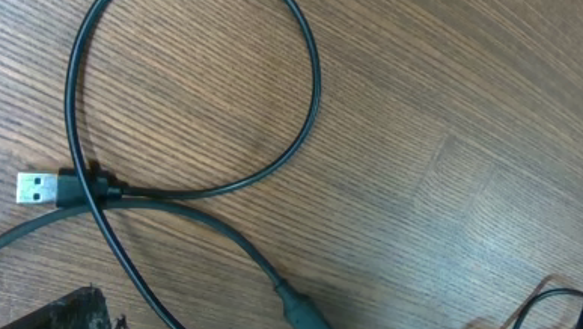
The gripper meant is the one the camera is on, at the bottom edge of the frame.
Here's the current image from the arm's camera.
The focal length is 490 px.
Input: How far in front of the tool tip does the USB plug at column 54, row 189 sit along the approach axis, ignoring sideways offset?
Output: 8.3 centimeters
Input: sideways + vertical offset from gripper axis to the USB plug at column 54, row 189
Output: 10.8 centimeters to the left, then 2.2 centimeters down
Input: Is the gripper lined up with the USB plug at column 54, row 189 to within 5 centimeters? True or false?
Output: False
